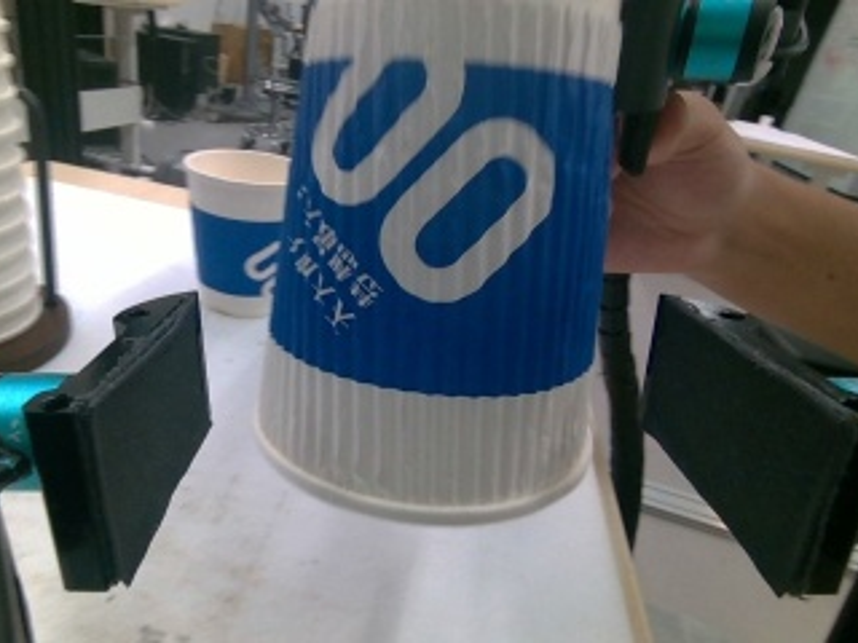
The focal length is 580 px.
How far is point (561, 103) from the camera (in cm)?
9.0
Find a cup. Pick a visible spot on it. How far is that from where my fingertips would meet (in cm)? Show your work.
Where the fingertips would meet: at (422, 359), depth ≈ 11.4 cm
Cup: at (245, 237), depth ≈ 34.6 cm
Ahead = object depth − fingertip depth = 34.6 − 11.4 = 23.2 cm
Right of the fingertips ≈ -8.5 cm
Down from the fingertips ≈ -5.7 cm
Straight-line distance = √(ahead² + right² + down²) = √(23.2² + (-8.5)² + (-5.7)²) = 25.4 cm
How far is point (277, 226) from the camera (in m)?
0.348
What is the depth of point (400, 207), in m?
0.091
